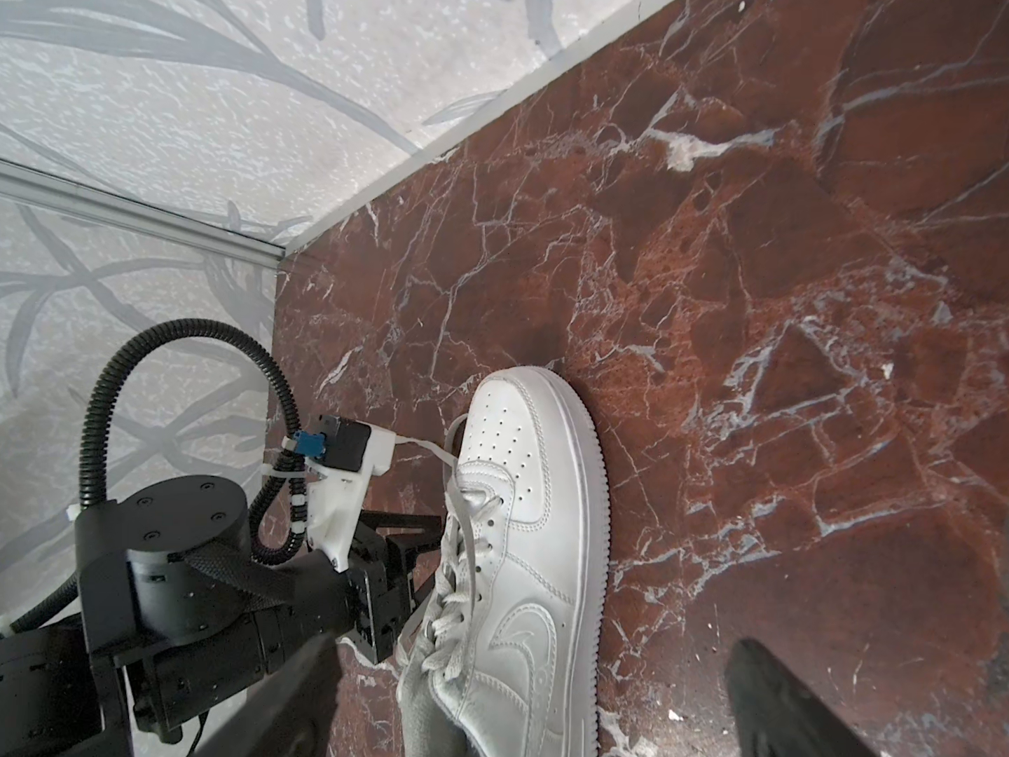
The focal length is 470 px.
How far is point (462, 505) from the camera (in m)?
0.292
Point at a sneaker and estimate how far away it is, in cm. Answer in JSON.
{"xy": [503, 658], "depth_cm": 26.0}
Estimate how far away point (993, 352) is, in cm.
19.5
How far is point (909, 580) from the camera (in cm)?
20.7
